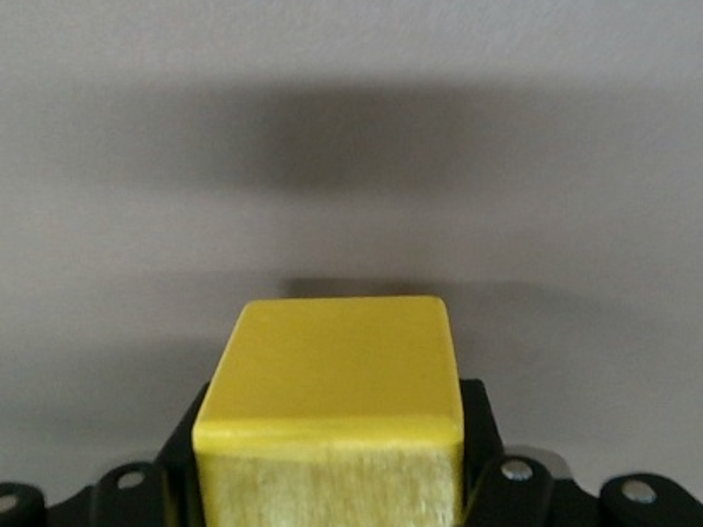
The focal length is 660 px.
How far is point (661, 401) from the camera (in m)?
0.185
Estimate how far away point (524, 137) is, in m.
0.172
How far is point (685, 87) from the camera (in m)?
0.166
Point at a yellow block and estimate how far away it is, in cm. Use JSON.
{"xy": [326, 432], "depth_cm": 12.0}
